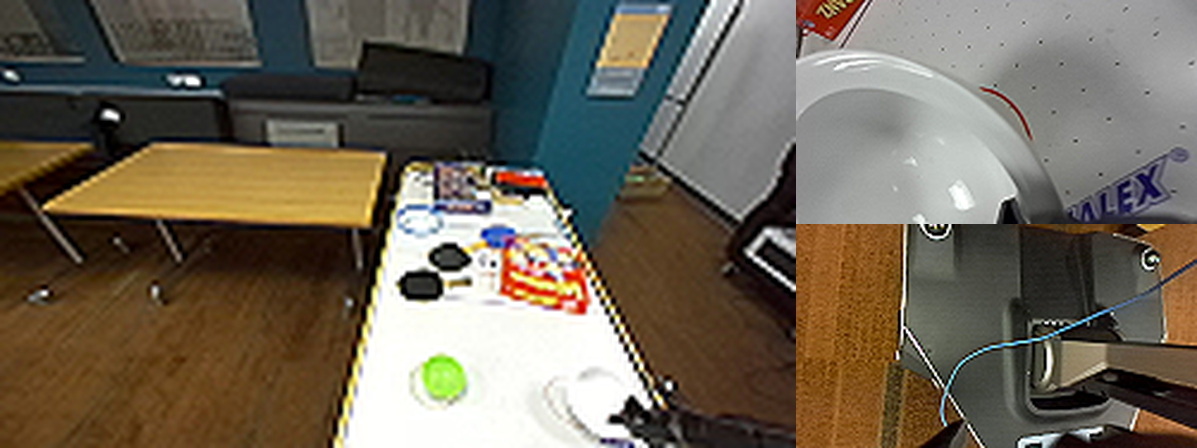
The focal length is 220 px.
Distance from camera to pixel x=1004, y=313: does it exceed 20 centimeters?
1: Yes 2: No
1: Yes
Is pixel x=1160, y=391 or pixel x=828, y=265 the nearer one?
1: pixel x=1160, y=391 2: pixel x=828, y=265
1: pixel x=1160, y=391
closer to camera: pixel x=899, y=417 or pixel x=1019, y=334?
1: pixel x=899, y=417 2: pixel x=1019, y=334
2: pixel x=1019, y=334
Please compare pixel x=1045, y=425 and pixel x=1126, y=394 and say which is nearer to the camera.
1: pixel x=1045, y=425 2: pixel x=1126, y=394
2: pixel x=1126, y=394
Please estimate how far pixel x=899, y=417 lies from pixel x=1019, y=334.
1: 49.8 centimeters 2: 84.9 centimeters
1: 49.8 centimeters
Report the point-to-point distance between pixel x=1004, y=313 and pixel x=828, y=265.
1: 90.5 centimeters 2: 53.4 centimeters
2: 53.4 centimeters
